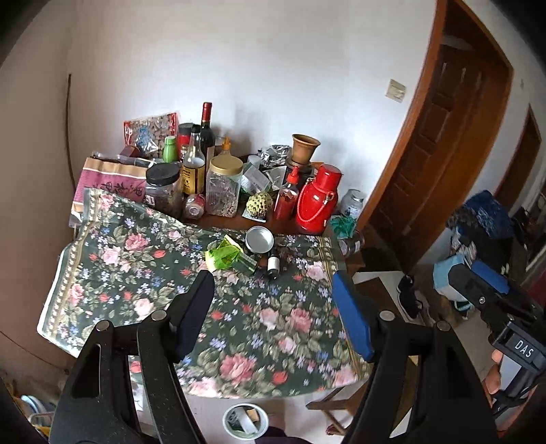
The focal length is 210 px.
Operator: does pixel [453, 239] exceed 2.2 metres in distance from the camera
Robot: No.
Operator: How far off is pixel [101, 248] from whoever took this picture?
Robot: 0.382 metres.
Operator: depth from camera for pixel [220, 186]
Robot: 0.529 metres.
